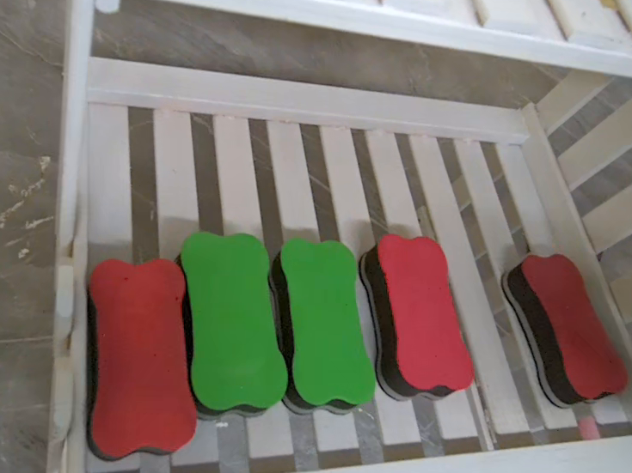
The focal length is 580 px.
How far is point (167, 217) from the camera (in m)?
0.268
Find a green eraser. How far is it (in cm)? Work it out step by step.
Position in the image: (237, 372)
Opposite edges: (226, 236), (241, 410)
Size in the image = √((241 - 226)² + (410 - 236)²) = 175 px
Physical size ≈ 6.8 cm
Depth = focal length · physical size / size in the image = 580 · 6.8 / 175 = 22.5 cm
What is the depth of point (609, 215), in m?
0.320
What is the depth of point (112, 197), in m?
0.264
